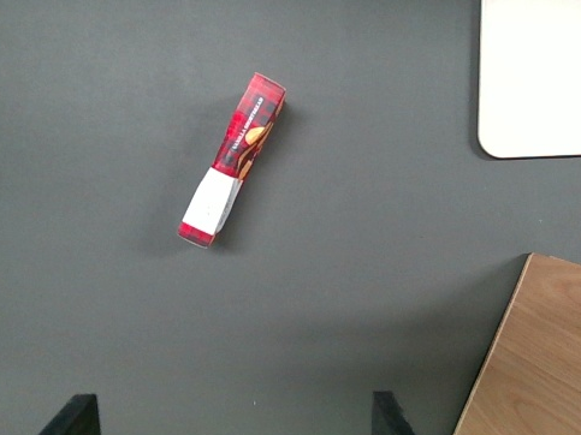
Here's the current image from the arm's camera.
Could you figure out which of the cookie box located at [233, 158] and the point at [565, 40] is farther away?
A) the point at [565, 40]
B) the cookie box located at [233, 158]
A
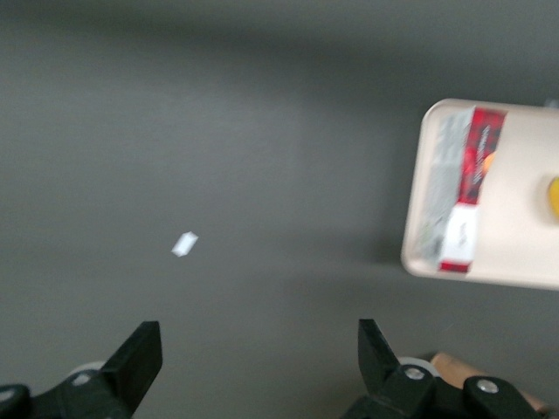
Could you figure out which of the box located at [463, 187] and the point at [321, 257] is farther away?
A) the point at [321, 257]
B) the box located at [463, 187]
A
